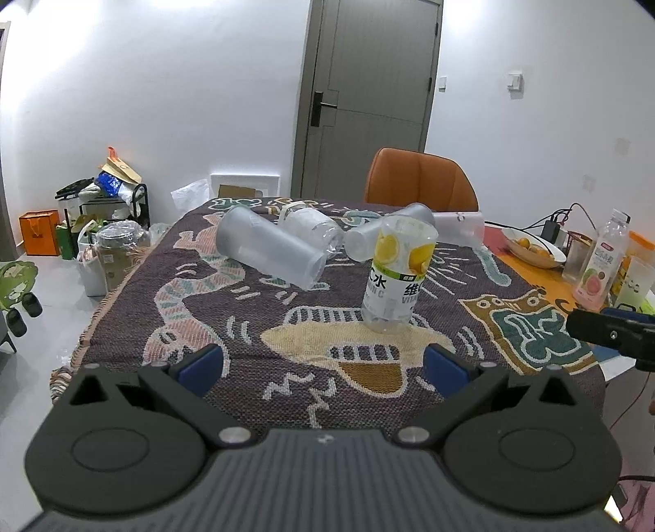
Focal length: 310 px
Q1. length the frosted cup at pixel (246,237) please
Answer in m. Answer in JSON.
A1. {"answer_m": 0.16}

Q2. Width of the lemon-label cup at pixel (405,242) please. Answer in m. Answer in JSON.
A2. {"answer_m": 0.06}

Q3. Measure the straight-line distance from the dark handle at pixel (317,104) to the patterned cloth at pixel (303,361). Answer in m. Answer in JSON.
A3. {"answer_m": 1.80}

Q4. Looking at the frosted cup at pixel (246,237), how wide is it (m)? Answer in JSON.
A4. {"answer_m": 0.07}

